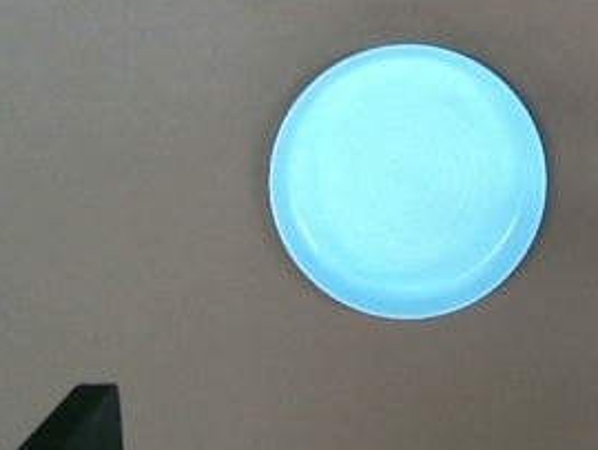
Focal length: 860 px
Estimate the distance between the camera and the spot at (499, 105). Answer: 562mm
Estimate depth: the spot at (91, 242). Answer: 626mm
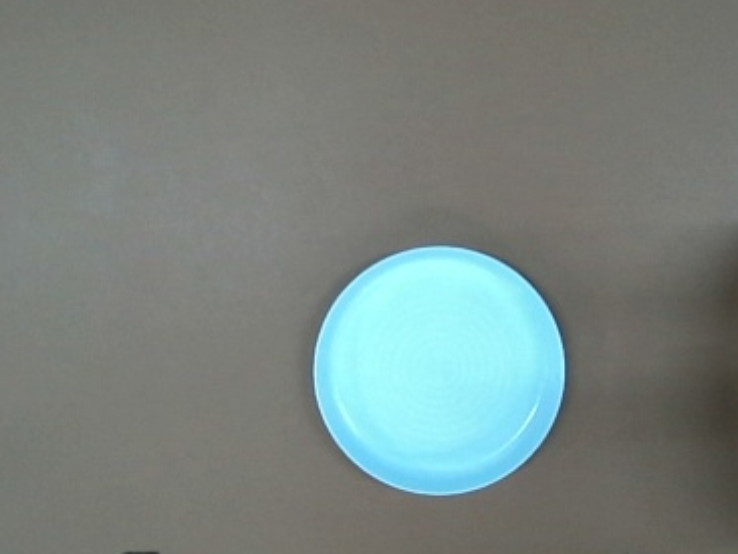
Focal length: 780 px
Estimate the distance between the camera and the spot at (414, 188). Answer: 589mm
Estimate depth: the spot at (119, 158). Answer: 604mm
